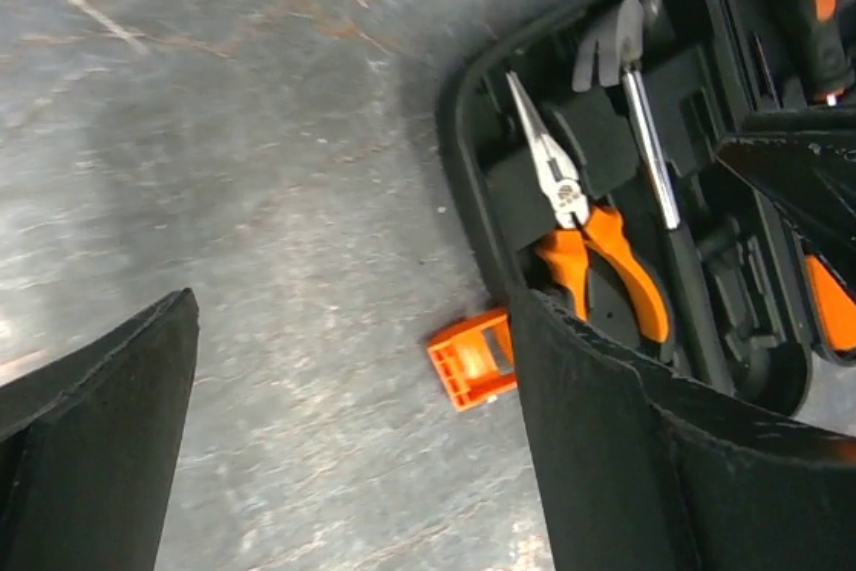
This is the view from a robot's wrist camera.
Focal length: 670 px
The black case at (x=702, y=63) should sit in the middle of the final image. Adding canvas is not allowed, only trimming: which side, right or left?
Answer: Left
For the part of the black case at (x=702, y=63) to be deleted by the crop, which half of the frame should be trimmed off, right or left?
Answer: Right
